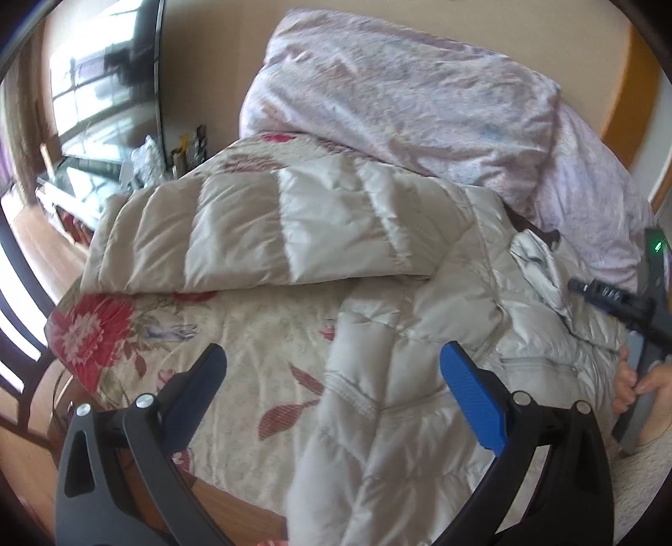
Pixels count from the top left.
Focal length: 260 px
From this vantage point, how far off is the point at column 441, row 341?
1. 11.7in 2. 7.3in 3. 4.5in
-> 2
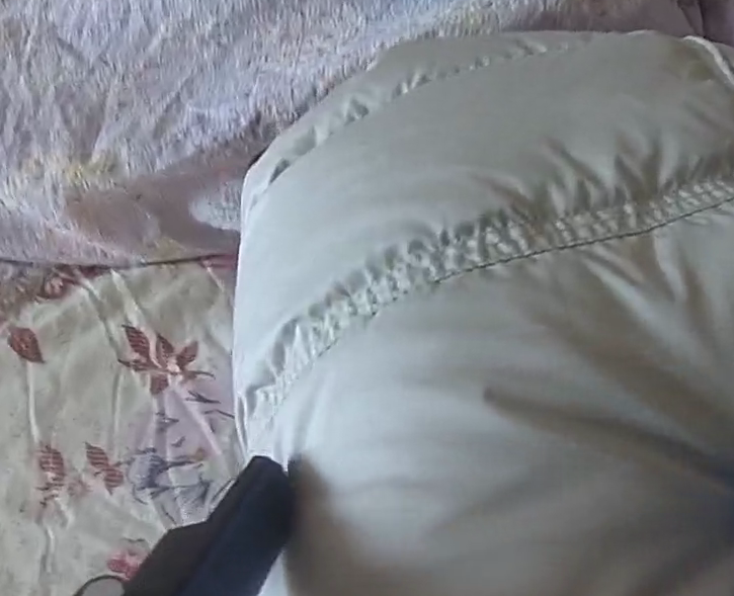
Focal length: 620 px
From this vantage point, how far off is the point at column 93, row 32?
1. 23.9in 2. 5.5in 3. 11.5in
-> 3
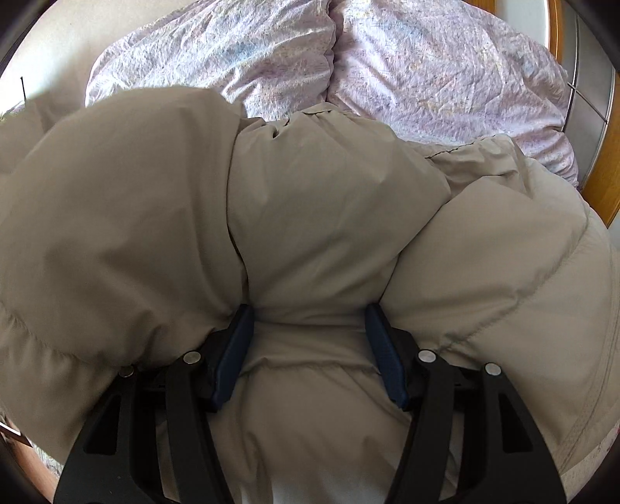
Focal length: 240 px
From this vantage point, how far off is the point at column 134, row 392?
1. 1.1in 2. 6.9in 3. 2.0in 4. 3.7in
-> 3
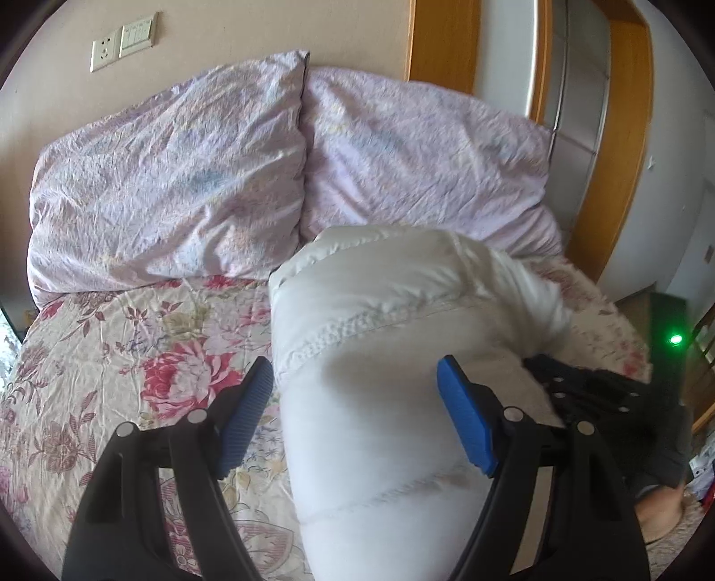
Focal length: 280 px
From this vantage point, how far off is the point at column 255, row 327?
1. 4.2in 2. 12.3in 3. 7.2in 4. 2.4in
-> 2
